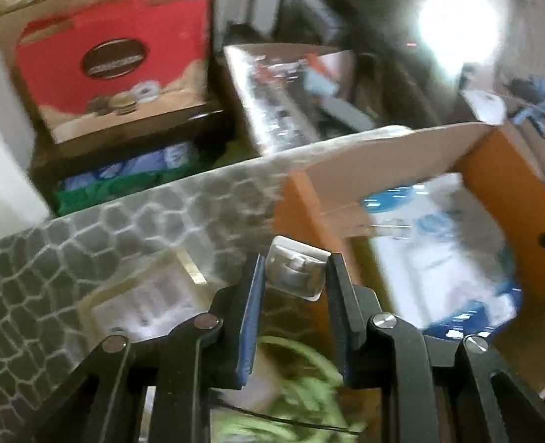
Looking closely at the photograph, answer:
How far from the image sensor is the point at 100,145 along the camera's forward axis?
0.52 metres

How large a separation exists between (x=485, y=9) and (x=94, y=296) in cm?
120.6

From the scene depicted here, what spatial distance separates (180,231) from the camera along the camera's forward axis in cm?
27.2

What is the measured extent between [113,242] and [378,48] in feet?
2.39

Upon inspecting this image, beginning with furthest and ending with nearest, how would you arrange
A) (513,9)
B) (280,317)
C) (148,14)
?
(513,9), (148,14), (280,317)

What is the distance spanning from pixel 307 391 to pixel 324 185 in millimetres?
163

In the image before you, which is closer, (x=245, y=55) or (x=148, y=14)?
(x=148, y=14)

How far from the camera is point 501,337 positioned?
0.26 metres

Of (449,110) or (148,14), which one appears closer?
(148,14)

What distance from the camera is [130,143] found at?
549 millimetres

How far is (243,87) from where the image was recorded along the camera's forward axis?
55.9 centimetres

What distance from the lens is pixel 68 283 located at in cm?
23.1

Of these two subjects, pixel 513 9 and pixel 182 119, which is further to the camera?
pixel 513 9

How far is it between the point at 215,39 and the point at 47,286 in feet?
2.48

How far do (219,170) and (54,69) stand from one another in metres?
0.35

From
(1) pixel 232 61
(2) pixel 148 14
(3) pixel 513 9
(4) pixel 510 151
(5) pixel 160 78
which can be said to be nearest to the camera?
(4) pixel 510 151

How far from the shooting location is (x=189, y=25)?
0.41 metres

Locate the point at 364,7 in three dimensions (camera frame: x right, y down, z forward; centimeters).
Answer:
(25.2, -59.6, 68.1)

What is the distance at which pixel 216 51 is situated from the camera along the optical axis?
737mm

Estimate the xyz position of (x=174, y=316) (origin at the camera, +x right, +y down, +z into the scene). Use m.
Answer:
(-0.070, 0.069, 0.205)

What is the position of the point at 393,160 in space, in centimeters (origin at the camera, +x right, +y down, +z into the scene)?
(11.6, -5.7, 27.3)

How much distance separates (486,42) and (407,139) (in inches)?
36.47

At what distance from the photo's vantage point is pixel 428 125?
1.831ft
